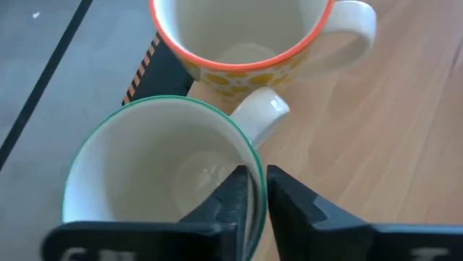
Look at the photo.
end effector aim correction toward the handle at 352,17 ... right by 4.6 centimeters, then up by 6.9 centimeters
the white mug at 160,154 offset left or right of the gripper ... left by 5.1 centimeters
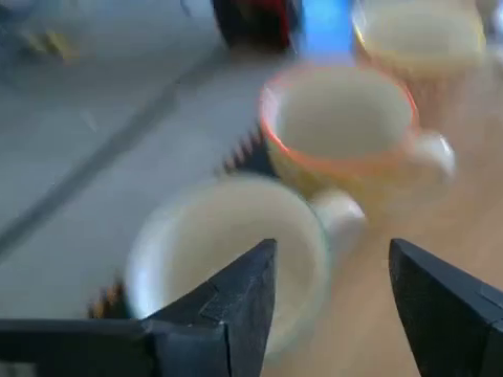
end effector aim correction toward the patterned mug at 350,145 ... right by 2.0 centimeters, then up by 1.2 centimeters
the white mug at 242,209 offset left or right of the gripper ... left by 3.9 centimeters
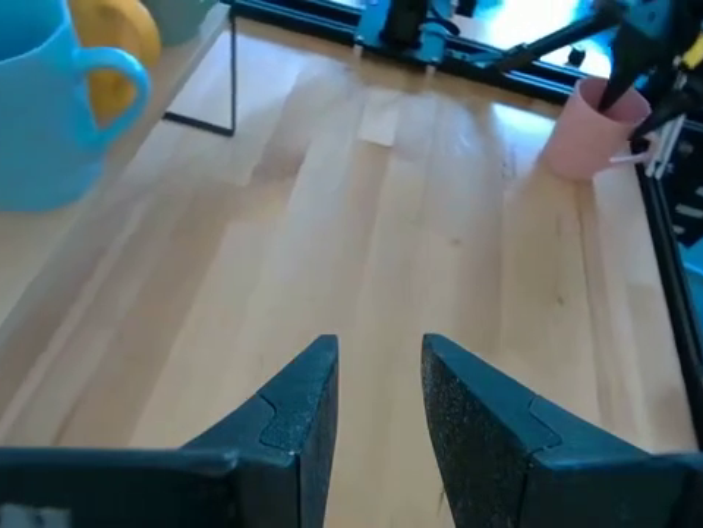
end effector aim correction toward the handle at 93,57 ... left by 12.8 centimeters, then up by 7.4 centimeters
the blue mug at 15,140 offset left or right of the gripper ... left by 16.4 centimeters
